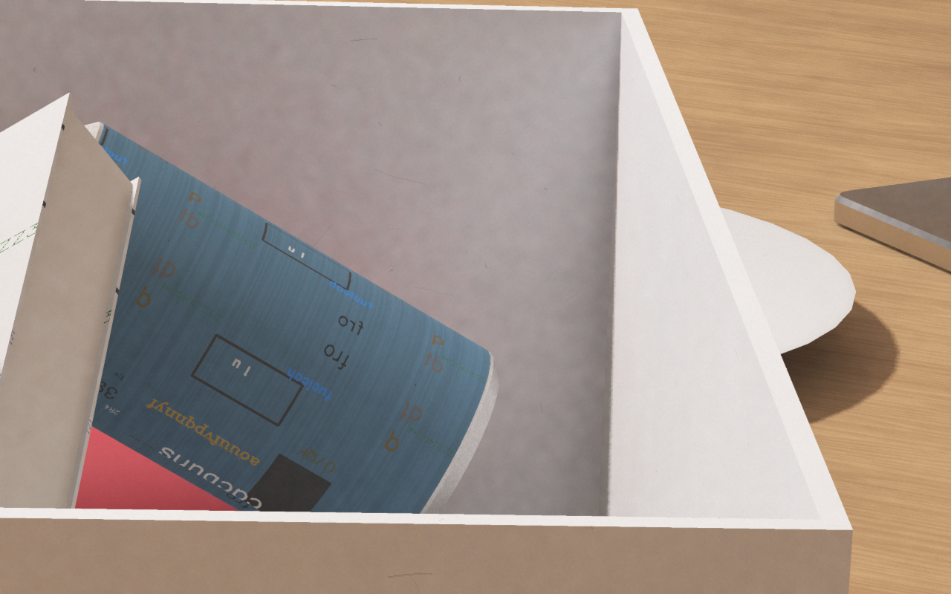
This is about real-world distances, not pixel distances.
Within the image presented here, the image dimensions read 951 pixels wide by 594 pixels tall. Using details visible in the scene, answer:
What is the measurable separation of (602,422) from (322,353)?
16.3cm

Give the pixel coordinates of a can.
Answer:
[278,362]

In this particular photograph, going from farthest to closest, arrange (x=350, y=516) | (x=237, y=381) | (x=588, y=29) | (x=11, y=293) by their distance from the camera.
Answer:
(x=588, y=29) → (x=237, y=381) → (x=11, y=293) → (x=350, y=516)

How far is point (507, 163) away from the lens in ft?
3.31

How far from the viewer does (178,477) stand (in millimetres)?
955

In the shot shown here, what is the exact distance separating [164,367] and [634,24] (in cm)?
18.0

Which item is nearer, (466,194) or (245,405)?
(245,405)

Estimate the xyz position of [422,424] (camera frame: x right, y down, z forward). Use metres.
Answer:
(-0.013, 0.031, 0.893)

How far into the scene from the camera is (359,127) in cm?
100.4

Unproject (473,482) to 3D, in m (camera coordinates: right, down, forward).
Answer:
(-0.001, 0.052, 1.036)

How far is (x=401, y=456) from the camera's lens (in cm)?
89.1

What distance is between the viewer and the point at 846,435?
3.898ft

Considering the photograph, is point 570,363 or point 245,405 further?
point 570,363

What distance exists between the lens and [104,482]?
37.49 inches

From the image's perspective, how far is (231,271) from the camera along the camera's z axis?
88.6 cm

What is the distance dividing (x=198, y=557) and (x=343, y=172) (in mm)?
398

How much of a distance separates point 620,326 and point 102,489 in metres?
0.15

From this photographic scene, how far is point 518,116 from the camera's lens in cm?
100.5
